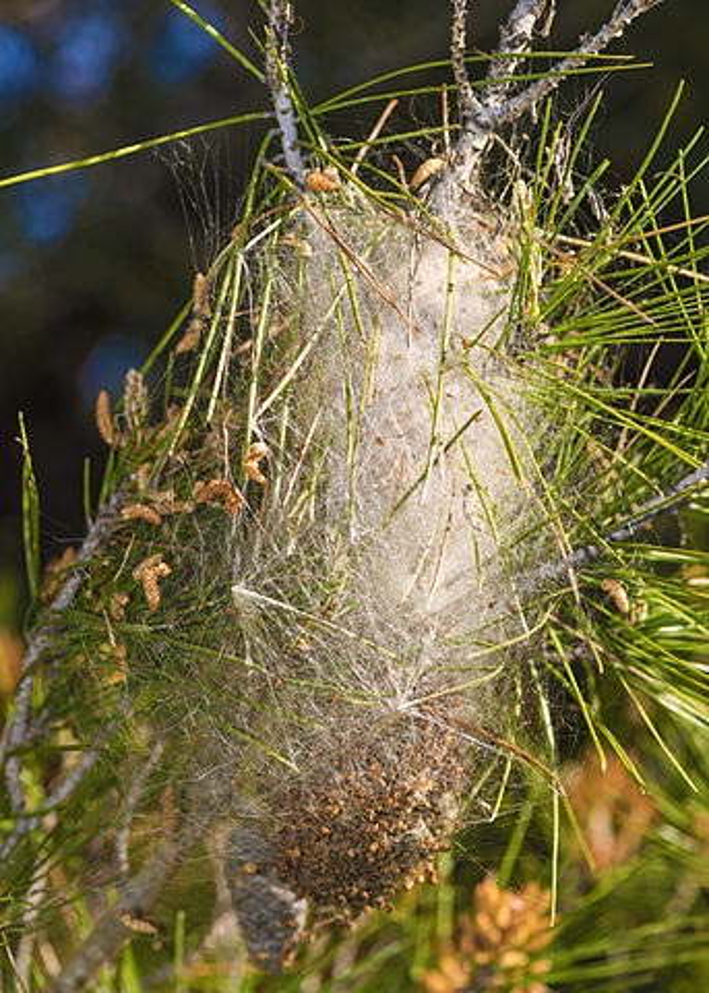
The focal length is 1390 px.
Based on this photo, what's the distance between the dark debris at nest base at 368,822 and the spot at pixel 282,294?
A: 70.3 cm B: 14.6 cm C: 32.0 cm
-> B
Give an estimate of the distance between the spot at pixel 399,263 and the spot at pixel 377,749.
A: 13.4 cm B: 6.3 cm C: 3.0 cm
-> A
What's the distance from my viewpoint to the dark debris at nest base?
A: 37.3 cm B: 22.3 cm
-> A
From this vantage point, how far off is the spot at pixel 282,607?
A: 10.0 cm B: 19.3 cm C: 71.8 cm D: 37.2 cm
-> D
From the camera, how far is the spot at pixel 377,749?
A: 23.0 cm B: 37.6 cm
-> B
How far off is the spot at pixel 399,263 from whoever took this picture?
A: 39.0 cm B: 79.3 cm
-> A
